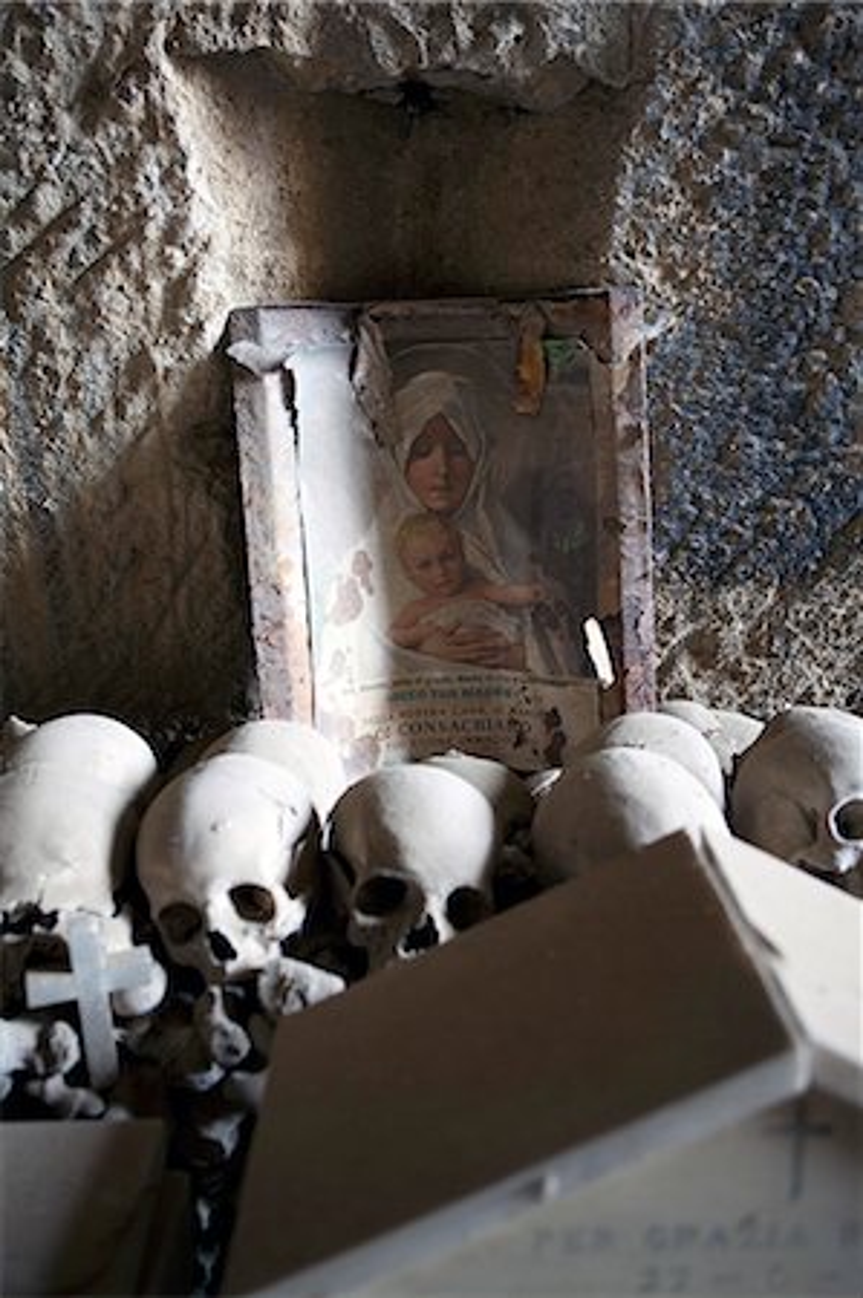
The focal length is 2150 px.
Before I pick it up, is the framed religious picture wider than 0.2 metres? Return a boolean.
True
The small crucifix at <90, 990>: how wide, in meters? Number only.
0.09
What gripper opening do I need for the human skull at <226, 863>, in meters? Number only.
0.11
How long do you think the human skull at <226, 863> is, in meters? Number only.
0.16
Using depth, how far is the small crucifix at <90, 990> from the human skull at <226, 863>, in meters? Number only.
0.13
